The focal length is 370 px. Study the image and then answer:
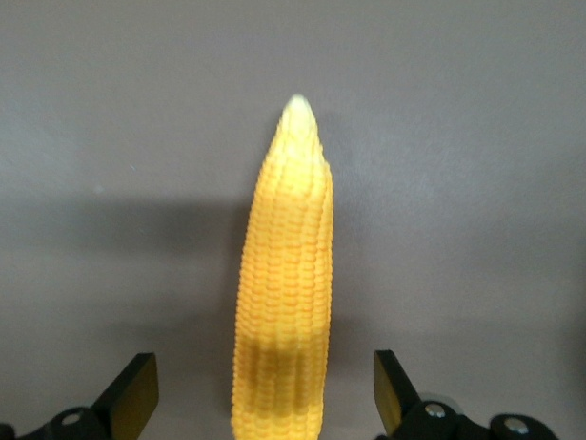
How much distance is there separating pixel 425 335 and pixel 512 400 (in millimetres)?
65

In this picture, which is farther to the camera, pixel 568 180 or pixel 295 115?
pixel 568 180

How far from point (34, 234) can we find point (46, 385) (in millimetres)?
87

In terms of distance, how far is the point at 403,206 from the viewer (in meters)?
0.203

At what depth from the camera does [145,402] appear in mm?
137

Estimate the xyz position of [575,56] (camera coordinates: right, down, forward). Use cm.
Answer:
(15.2, -8.7, 19.8)

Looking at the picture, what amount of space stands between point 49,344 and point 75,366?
2.0 cm

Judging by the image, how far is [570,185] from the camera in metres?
0.202

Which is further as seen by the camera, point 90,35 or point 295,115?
point 90,35

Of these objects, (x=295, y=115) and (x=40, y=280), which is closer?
(x=295, y=115)

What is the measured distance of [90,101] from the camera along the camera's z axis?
198mm

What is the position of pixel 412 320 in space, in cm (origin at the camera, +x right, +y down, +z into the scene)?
(6.7, 5.6, 20.7)

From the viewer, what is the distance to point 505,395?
210 mm

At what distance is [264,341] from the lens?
0.554ft

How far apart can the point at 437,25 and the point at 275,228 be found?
140mm

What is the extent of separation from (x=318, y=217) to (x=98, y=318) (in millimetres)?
139

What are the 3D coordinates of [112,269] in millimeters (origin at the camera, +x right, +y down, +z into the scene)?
(-100, 28, 204)

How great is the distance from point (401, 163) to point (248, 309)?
0.112 meters

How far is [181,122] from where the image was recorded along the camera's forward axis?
0.199 m

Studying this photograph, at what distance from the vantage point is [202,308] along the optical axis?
206 mm

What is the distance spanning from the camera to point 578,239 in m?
0.205
